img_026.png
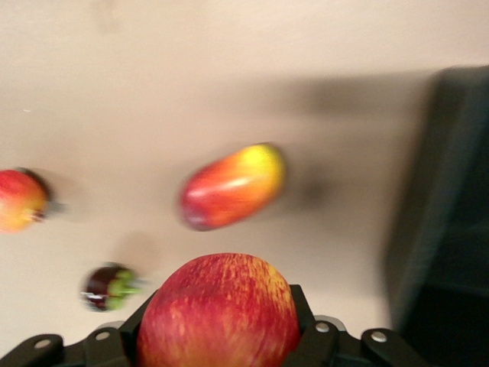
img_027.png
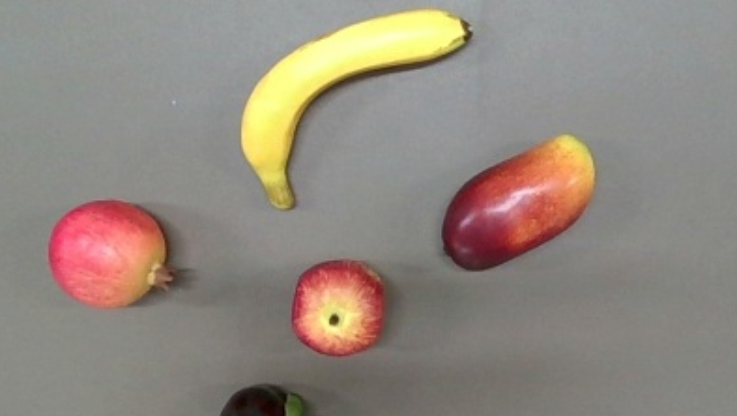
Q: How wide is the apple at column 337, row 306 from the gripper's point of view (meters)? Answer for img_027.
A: 0.064 m.
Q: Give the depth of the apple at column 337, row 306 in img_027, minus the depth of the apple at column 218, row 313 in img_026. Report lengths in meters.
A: 0.400 m.
